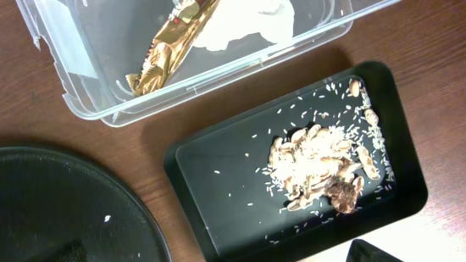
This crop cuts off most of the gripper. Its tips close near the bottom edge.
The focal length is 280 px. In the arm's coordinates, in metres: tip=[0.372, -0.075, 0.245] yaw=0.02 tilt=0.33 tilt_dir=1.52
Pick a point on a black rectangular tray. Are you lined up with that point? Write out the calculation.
Black rectangular tray: pixel (255, 236)
Where the gripper would land: (211, 159)
Error right in the image ≈ 0.057 m
Error up in the image ≈ -0.102 m
Image right, in the arm's axes = (cos(yaw), sin(yaw)) = (cos(0.02), sin(0.02)) = (1.000, 0.020)
Image up, in the arm's axes = (-sin(yaw), cos(yaw)) = (-0.020, 1.000)
Move = error right · image right + error up · image up = 0.057 · (1.000, 0.020) + (-0.102) · (-0.020, 1.000) = (0.059, -0.101) m
Target = tip + move = (0.372, -0.075) + (0.059, -0.101) = (0.431, -0.176) m
Distance to move = √(0.059² + (-0.101)²) = 0.117 m
Lined up (within 0.02 m)? 0.117 ≥ 0.02, so no
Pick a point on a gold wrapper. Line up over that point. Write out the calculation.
Gold wrapper: pixel (180, 30)
Where the gripper would land: (211, 159)
Error right in the image ≈ -0.032 m
Error up in the image ≈ 0.139 m
Image right, in the arm's axes = (cos(yaw), sin(yaw)) = (cos(0.02), sin(0.02)) = (1.000, 0.020)
Image up, in the arm's axes = (-sin(yaw), cos(yaw)) = (-0.020, 1.000)
Move = error right · image right + error up · image up = -0.032 · (1.000, 0.020) + 0.139 · (-0.020, 1.000) = (-0.035, 0.138) m
Target = tip + move = (0.372, -0.075) + (-0.035, 0.138) = (0.337, 0.063) m
Distance to move = √((-0.035)² + 0.138²) = 0.142 m
Lined up before the move (within 0.02 m)? 0.142 ≥ 0.02, so no
